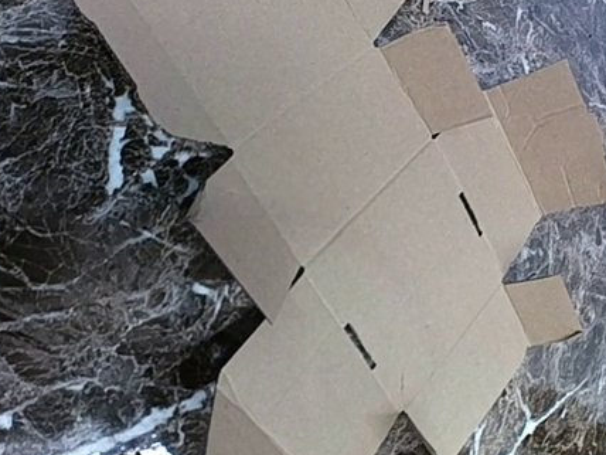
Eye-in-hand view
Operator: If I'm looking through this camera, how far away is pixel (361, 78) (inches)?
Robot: 9.3 in
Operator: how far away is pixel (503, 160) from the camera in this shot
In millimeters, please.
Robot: 293 mm
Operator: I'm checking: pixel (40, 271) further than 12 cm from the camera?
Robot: yes
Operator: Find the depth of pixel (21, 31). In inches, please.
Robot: 6.0 in
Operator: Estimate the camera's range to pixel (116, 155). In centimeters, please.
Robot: 17.2 cm
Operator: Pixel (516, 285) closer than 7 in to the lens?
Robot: no
